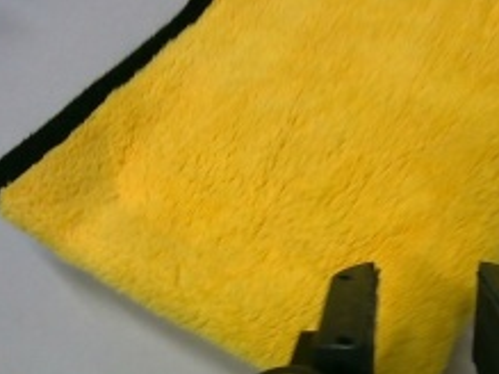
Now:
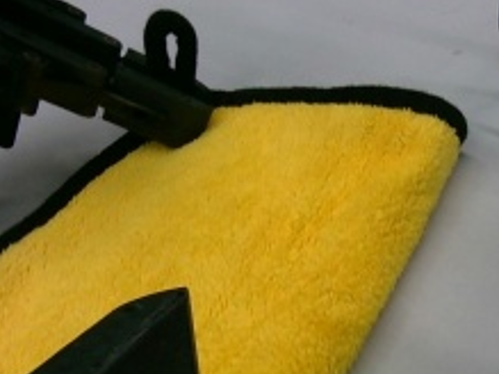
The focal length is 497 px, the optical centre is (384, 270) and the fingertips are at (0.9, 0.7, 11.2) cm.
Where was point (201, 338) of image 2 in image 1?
[408, 113]
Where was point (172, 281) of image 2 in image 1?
[357, 66]
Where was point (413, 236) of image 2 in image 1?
out of view
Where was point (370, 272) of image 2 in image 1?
out of view
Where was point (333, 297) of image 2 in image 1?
out of view
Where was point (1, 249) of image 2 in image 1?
[161, 46]
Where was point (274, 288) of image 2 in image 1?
[475, 63]
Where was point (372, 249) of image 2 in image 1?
out of view
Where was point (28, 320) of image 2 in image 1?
[210, 108]
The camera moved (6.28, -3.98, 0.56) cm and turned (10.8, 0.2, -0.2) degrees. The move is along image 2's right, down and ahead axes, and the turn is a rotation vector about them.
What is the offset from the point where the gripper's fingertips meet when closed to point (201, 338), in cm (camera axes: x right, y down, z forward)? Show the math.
In image 1: (408, 113)
Lens distortion: small
With the camera's turn undone = (408, 113) rotated by (-10.8, -0.2, 0.2) degrees = (406, 211)
Shift in x = 406 − 201 = 205 px
Pixels from centre = 406 − 384 = 22 px
Depth = (focal length × move right − pixels from centre × move ahead) / shift = (497 × 6.28 − 22 × 0.56) / 205 = (3121.16 − 12.32) / 205 = 3108.84 / 205 = 15.2 cm
Right of the camera = (x − centre x) × depth / focal length = (201 − 384) × 15.2 / 497 = -5.6 cm
Down from the camera = (y − centre y) × depth / focal length = (338 − 270) × 15.2 / 497 = 2.1 cm
Offset = (right, down, depth) − fingertips = (-5.6, 2.1, 15.2) − (0.9, 0.7, 11.2) = (-6.5, 1.4, 4.0) cm
Would the fingertips close on that exact spot? no
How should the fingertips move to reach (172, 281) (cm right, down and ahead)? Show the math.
In image 1: (357, 66)
Lens distortion: small
With the camera's turn undone = (357, 66) rotated by (-10.8, -0.2, 0.2) degrees = (357, 169)
Shift in x = 357 − 172 = 185 px
Pixels from centre = 357 − 384 = -27 px
Depth = (focal length × move right − pixels from centre × move ahead) / shift = (497 × 6.28 − (-27) × 0.56) / 185 = (3121.16 − (-15.12)) / 185 = 3136.28 / 185 = 17.0 cm
Right of the camera = (x − centre x) × depth / focal length = (172 − 384) × 17.0 / 497 = -7.3 cm
Down from the camera = (y − centre y) × depth / focal length = (281 − 270) × 17.0 / 497 = 0.4 cm
Offset = (right, down, depth) − fingertips = (-7.3, 0.4, 17.0) − (0.9, 0.7, 11.2) = (-8.2, -0.3, 5.8) cm
Would the fingertips close on that exact spot? no
